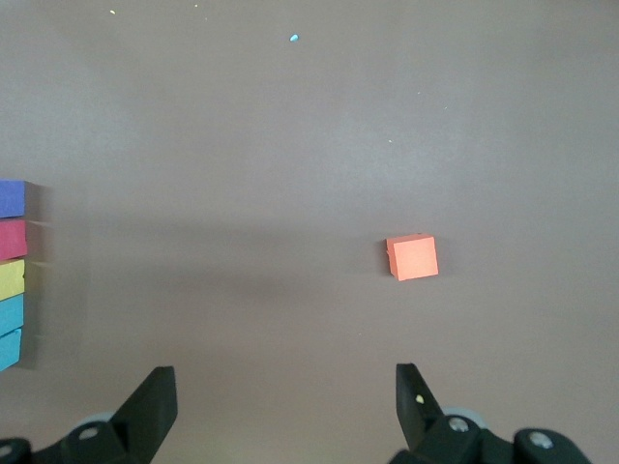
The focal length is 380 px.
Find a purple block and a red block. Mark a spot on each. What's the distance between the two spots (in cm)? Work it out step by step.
Purple block: pixel (12, 188), depth ~ 59.7 cm
Red block: pixel (14, 246), depth ~ 60.9 cm
Offset in the image plane ~ 9.4 cm
Depth offset = 60.9 - 59.7 = 1.2 cm
Distance = sqrt(offset in the image plane**2 + depth offset**2) = sqrt(9.4**2 + 1.2**2) = 9.5 cm
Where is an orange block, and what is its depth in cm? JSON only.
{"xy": [411, 253], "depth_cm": 56.3}
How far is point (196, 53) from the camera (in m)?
0.588
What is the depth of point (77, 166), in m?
0.617
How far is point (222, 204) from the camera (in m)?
0.619
